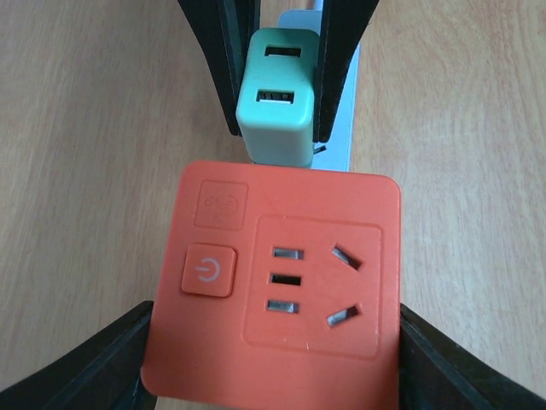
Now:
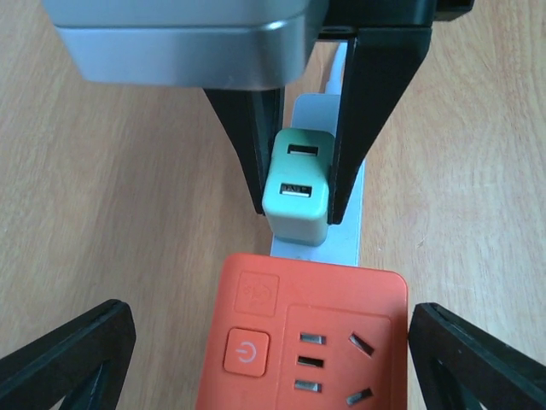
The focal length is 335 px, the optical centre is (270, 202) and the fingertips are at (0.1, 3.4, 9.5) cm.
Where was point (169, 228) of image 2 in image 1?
[117, 185]
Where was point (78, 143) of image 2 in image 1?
[2, 88]
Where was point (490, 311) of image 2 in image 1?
[467, 266]
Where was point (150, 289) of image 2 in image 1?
[96, 254]
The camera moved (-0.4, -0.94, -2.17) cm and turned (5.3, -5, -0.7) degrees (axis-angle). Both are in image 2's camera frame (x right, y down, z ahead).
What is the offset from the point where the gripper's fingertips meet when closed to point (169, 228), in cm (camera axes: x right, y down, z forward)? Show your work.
In image 1: (117, 185)
Lens distortion: small
With the camera's turn undone = (117, 185) rotated by (-5.3, 5, 0.7) degrees = (151, 214)
Disparity in x = 151 − 169 = -18 px
Pixels from centre = 151 − 270 = -119 px
Depth = (focal length × move right − pixels from centre × move ahead) / disparity = (335 × (-0.4) − (-119) × (-2.17)) / (-18) = (-134 − 258.23) / (-18) = -392.23 / (-18) = 21.8 cm
Right of the camera = (x − centre x) × depth / focal length = (169 − 270) × 21.8 / 335 = -6.6 cm
Down from the camera = (y − centre y) × depth / focal length = (228 − 202) × 21.8 / 335 = 1.7 cm
Offset = (right, down, depth) − fingertips = (-6.6, 1.7, 21.8) − (0.1, 3.4, 9.5) = (-6.7, -1.7, 12.3) cm
Between the fingers? no
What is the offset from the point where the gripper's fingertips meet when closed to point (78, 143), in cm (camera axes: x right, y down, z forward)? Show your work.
In image 1: (2, 88)
Lens distortion: small
With the camera's turn undone = (2, 88) rotated by (-5.3, 5, 0.7) degrees = (54, 125)
Disparity in x = 54 − 78 = -24 px
Pixels from centre = 54 − 270 = -216 px
Depth = (focal length × move right − pixels from centre × move ahead) / disparity = (335 × (-0.4) − (-216) × (-2.17)) / (-24) = (-134 − 468.72) / (-24) = -602.72 / (-24) = 25.1 cm
Right of the camera ≈ -14.6 cm
Down from the camera ≈ -4.4 cm
Offset = (right, down, depth) − fingertips = (-14.6, -4.4, 25.1) − (0.1, 3.4, 9.5) = (-14.7, -7.8, 15.6) cm
Between the fingers? no
